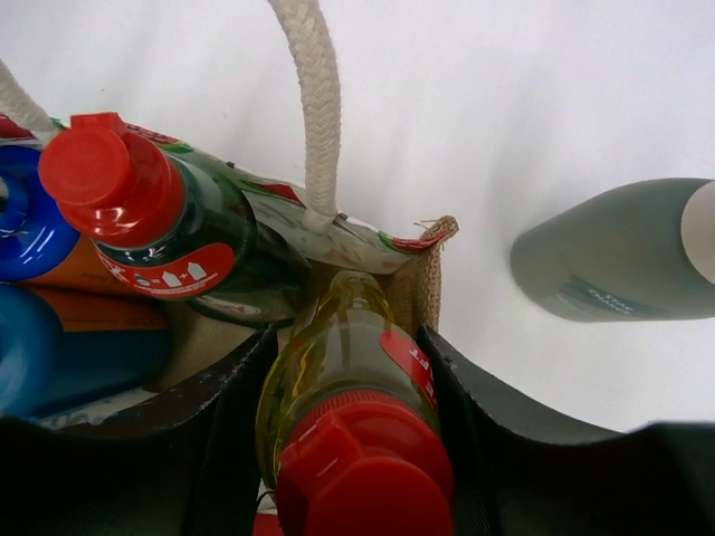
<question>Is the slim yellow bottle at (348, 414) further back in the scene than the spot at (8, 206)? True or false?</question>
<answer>False</answer>
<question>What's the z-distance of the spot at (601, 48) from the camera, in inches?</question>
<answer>13.4 inches</answer>
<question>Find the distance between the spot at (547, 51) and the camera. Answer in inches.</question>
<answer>13.3 inches</answer>
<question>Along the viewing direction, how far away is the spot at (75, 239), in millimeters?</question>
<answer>172 millimeters</answer>
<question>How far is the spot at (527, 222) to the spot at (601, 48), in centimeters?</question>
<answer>15.7 centimeters</answer>
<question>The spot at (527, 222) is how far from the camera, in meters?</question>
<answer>0.320 meters</answer>
